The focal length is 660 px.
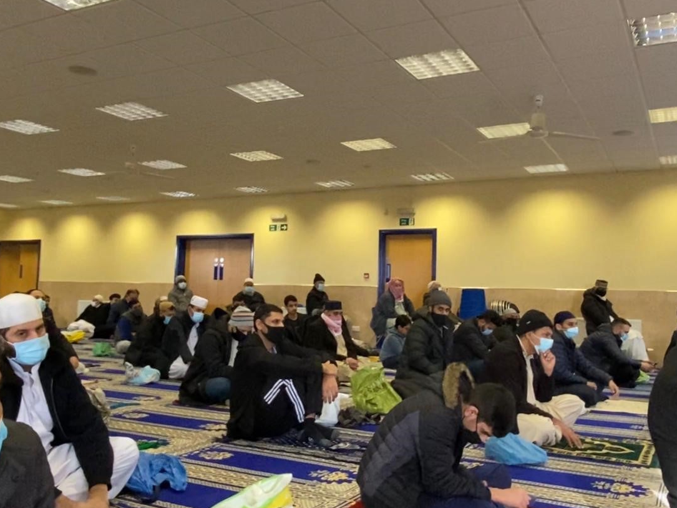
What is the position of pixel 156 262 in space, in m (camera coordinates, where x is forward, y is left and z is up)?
(15.28, 4.20, -0.20)

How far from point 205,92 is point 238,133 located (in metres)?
1.70

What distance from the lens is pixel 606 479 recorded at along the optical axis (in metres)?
3.85

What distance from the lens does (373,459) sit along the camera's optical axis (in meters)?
2.86

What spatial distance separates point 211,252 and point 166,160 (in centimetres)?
463

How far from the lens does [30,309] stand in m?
2.86

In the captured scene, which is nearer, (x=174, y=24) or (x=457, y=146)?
(x=174, y=24)

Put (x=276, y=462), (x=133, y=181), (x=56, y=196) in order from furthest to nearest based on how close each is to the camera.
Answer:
1. (x=56, y=196)
2. (x=133, y=181)
3. (x=276, y=462)

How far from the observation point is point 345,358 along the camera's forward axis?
7.94 metres

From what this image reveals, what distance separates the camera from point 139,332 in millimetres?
7576

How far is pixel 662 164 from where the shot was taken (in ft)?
33.0

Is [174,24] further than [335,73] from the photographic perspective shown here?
No

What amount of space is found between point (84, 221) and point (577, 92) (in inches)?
522

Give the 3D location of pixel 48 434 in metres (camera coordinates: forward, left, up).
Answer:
(2.78, 1.22, -0.76)

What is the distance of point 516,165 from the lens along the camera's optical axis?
10.3 metres

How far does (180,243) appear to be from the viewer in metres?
15.1

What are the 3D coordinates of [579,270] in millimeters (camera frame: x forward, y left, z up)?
(11008, -3999, -275)

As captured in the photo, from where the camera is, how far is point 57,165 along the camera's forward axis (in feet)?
36.0

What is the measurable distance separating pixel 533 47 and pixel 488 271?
6805 millimetres

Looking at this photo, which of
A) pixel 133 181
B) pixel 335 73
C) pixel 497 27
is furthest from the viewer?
pixel 133 181

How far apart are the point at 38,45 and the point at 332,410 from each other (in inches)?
151

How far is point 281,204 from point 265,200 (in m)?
0.40
